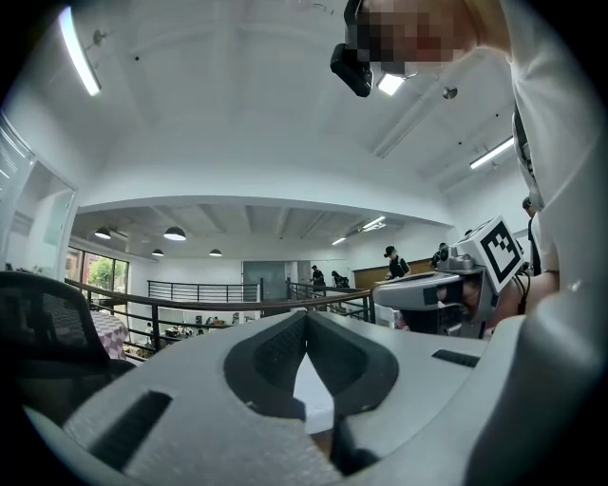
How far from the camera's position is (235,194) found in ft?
4.99

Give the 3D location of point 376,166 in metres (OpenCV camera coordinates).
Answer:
(1.346, -1.352, 2.276)

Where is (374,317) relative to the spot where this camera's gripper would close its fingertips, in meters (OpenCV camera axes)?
(0.940, 0.957, 1.534)

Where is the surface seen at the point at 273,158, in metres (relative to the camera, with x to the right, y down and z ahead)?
(-0.395, -1.104, 1.765)

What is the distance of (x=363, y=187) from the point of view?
2.06m

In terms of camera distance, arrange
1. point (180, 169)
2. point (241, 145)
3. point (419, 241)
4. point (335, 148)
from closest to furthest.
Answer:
point (180, 169) < point (241, 145) < point (335, 148) < point (419, 241)

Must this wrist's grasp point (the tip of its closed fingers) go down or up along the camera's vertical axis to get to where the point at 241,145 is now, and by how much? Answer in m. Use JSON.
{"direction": "up", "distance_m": 1.376}

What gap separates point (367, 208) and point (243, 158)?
184.2 centimetres

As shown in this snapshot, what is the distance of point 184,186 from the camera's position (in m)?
1.38

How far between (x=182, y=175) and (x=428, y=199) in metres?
4.55

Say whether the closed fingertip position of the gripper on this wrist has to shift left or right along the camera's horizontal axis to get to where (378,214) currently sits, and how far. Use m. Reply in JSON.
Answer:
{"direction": "right", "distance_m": 1.223}

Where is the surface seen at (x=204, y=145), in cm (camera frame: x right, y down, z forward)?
(-136.3, -133.1, 156.1)

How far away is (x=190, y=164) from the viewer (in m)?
1.45

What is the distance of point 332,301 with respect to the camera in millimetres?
1538

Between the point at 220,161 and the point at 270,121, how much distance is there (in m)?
1.08

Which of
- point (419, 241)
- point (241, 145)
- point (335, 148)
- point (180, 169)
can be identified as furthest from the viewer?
point (419, 241)

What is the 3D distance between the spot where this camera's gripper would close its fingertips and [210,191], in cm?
182.6

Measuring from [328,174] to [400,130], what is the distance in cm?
160.4

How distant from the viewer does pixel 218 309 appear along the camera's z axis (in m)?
1.23

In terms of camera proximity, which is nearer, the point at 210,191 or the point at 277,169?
the point at 210,191

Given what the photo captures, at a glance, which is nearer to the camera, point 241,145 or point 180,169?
point 180,169

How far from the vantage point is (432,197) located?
8.826 ft

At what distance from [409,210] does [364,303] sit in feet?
6.20

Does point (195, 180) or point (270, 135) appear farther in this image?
point (270, 135)

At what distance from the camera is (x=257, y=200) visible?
1649mm

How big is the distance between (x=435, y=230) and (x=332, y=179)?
13.171 ft

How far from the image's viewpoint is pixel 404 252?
4.52m
